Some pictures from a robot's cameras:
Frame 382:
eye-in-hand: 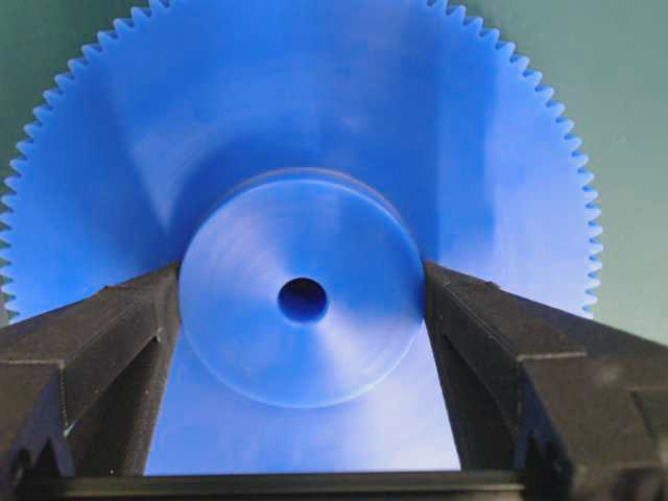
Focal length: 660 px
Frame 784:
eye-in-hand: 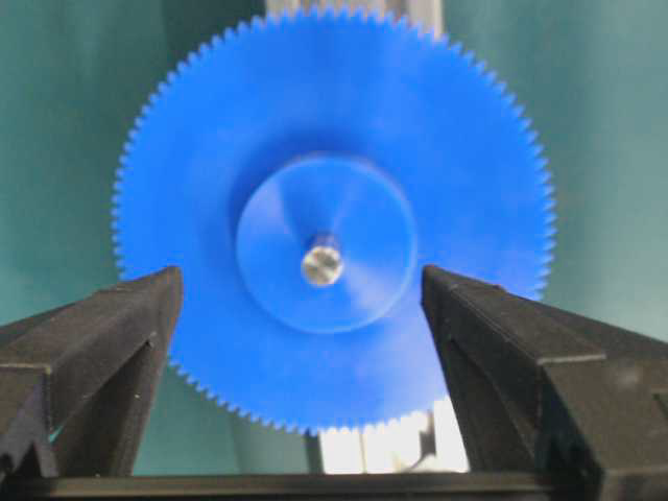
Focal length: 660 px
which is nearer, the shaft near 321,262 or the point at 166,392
Closer: the shaft near 321,262
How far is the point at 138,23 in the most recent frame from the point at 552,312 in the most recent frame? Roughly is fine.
Estimated: 21 cm.
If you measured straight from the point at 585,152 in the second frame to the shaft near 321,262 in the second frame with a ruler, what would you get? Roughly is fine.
Best guess: 13 cm.
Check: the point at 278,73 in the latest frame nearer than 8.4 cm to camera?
no
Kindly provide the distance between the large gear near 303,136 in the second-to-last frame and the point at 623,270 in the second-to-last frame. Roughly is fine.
approx 10 cm
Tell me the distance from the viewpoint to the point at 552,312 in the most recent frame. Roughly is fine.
Approximately 12 cm.
